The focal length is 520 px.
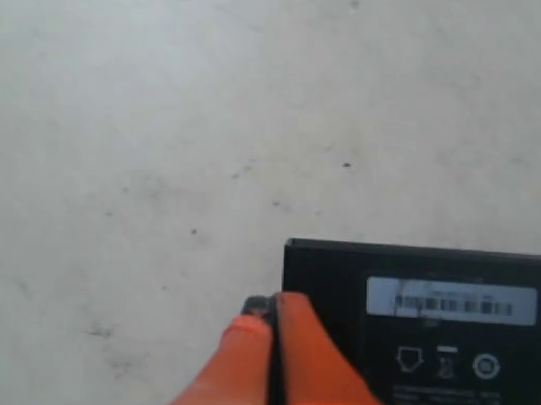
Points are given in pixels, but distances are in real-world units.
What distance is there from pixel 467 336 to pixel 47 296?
0.115 m

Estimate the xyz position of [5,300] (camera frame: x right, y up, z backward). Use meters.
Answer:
(-0.077, -0.029, -0.154)

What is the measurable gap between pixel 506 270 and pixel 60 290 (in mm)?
120

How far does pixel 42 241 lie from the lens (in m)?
0.153

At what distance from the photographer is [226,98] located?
0.149 metres

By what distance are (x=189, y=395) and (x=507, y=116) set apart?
11.8cm

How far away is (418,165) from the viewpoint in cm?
14.7

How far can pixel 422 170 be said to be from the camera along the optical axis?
147 mm

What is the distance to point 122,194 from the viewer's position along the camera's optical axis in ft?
0.495

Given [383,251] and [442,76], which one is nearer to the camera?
[383,251]

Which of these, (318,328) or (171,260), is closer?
(318,328)

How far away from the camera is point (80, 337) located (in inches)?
6.01

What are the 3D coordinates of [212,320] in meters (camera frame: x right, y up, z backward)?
(-0.017, -0.034, -0.151)

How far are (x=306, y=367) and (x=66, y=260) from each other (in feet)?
0.307

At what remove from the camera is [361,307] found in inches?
4.60

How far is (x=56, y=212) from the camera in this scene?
0.500 ft

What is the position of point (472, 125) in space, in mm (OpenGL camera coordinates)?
(57, 22, -146)

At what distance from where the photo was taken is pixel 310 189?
0.487ft

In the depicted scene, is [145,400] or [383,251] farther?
[145,400]

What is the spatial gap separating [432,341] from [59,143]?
0.375ft

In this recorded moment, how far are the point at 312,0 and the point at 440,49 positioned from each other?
0.128 feet
